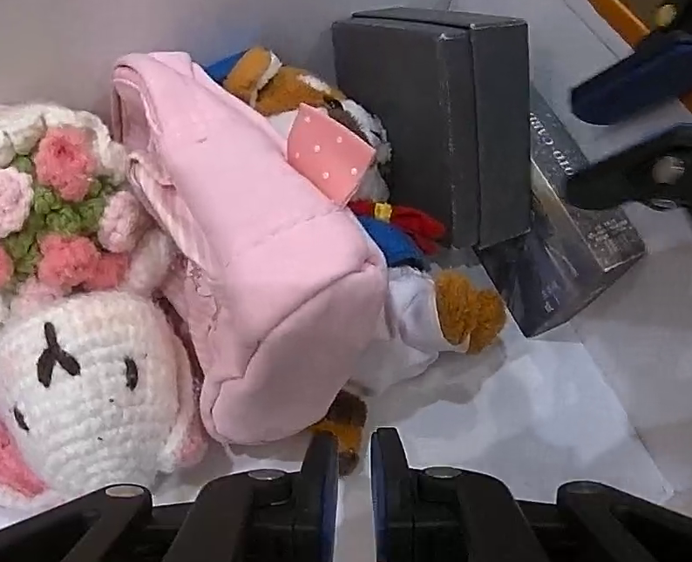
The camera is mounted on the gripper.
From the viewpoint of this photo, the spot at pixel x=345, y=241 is 0.135 meters away.
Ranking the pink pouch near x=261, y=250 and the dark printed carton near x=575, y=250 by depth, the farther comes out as the dark printed carton.
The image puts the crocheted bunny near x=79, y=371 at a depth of 0.150 meters.
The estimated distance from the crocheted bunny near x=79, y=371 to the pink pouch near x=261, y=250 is 0.058 meters.
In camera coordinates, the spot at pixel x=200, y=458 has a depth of 0.173 meters.
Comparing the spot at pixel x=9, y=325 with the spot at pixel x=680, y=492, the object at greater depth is the spot at pixel x=680, y=492.
